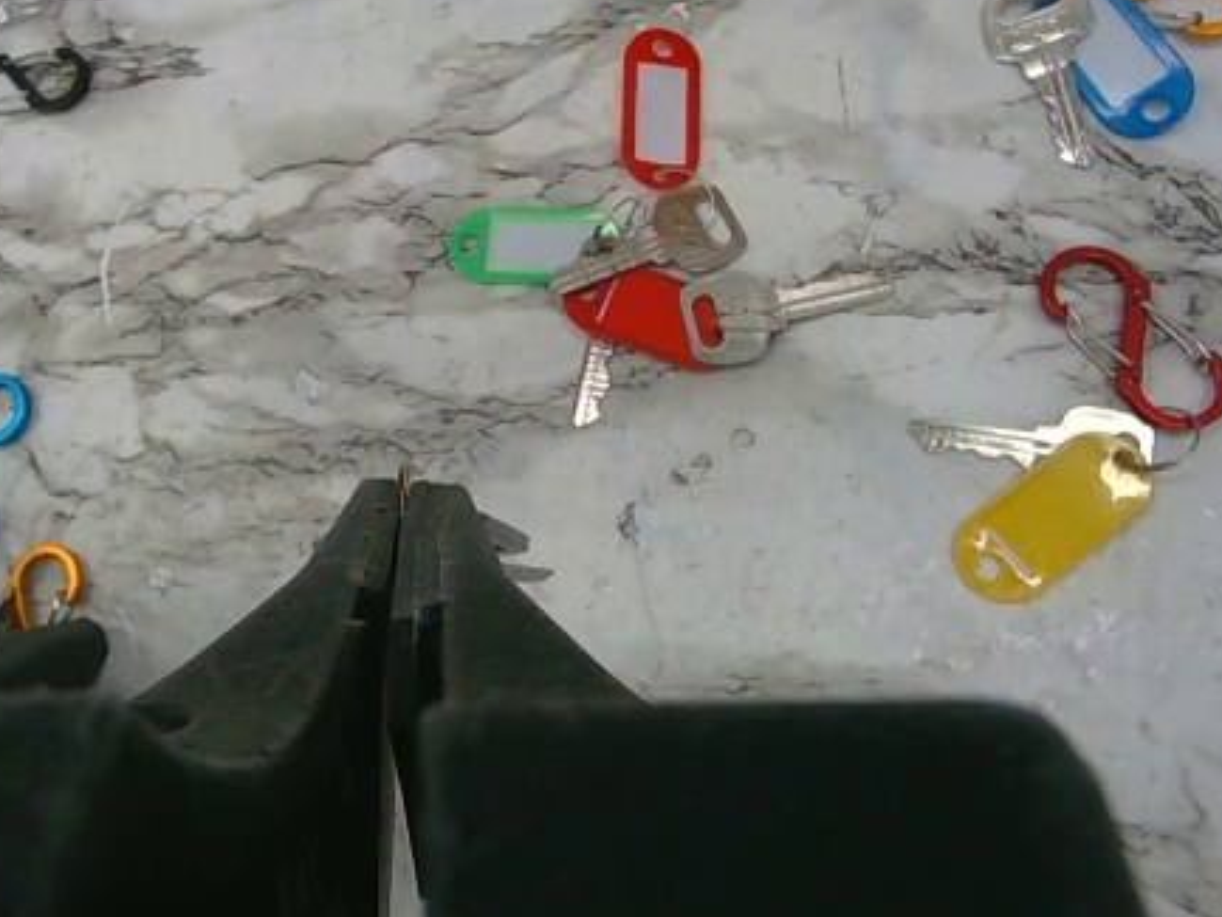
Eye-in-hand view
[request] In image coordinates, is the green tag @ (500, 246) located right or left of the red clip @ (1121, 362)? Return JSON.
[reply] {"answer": "left"}
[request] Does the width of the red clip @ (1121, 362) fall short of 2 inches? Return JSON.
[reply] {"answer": true}
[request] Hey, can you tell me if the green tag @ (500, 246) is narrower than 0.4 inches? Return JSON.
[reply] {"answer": false}
